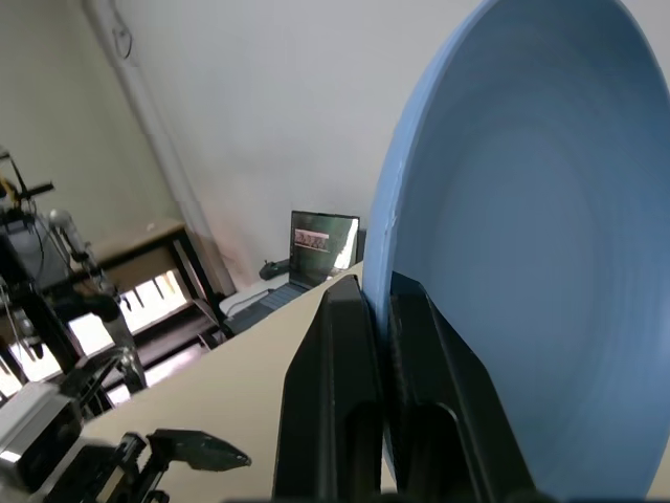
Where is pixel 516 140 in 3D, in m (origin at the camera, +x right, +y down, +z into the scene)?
(0.065, -0.038, 0.142)

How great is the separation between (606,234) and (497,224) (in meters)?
0.07

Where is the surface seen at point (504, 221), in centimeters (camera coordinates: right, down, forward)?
(6.0, -1.0, 14.3)

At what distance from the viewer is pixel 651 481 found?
150 millimetres

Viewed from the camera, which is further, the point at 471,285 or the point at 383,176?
the point at 471,285

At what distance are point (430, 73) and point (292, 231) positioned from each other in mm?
1005

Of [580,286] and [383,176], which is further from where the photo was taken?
[580,286]

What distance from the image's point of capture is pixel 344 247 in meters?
0.94

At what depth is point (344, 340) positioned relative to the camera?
69mm

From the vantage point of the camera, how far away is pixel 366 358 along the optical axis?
0.07 meters

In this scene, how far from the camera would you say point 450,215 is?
12.7 cm

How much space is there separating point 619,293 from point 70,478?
302mm

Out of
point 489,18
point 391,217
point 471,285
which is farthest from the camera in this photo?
point 471,285

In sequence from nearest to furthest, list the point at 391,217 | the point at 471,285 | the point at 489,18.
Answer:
1. the point at 391,217
2. the point at 489,18
3. the point at 471,285

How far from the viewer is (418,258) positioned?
4.53 inches

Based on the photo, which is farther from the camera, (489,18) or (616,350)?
(616,350)

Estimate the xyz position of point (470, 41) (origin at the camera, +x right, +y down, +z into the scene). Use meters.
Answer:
(0.036, -0.054, 0.105)

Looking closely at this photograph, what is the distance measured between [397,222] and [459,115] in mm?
56

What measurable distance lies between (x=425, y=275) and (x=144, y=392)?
62.6 cm

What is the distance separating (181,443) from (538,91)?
0.28 m

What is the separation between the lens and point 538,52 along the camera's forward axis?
0.13 m

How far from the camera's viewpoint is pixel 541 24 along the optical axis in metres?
0.12

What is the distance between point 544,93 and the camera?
0.14 m
